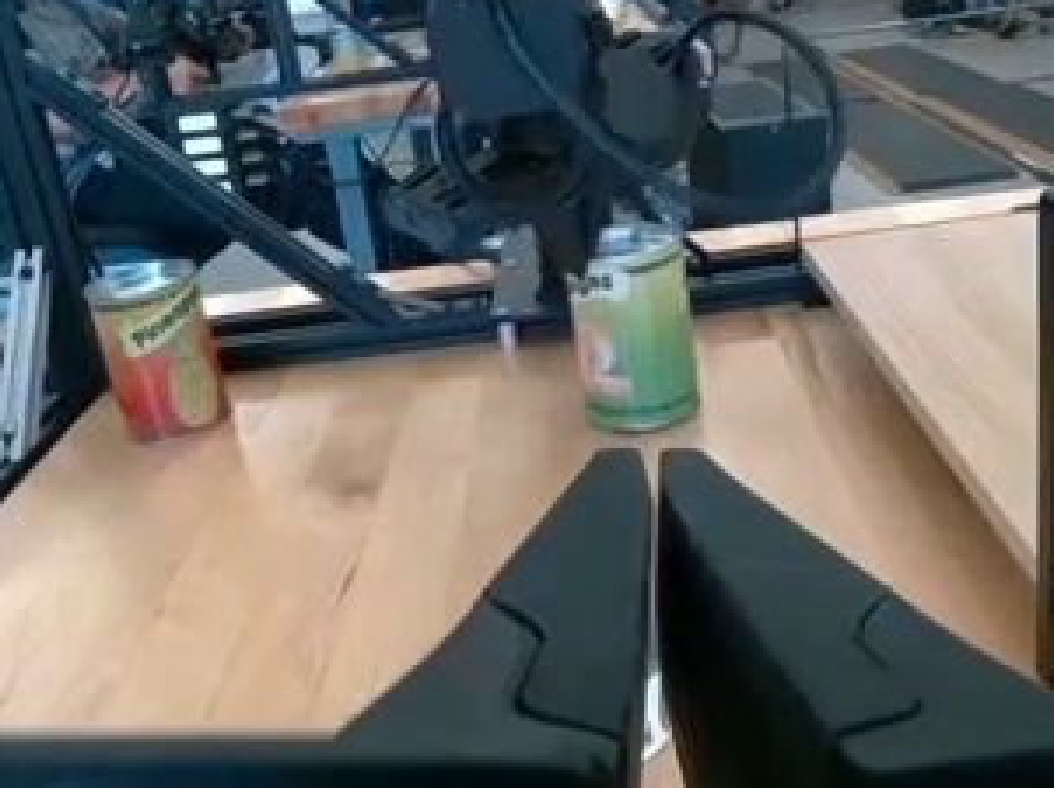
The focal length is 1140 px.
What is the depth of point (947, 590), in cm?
45.8
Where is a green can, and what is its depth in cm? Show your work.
Position in the image: (632, 330)
Edges: (619, 224), (645, 433)
Apparent size = sqrt((645 - 619)^2 + (433 - 224)^2) = 211 px
Physical size: about 11.8 cm
Depth = focal length * physical size / apparent size = 1140 * 11.8 / 211 = 63.8 cm
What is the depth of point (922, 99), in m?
4.86
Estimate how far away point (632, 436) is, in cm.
63.1
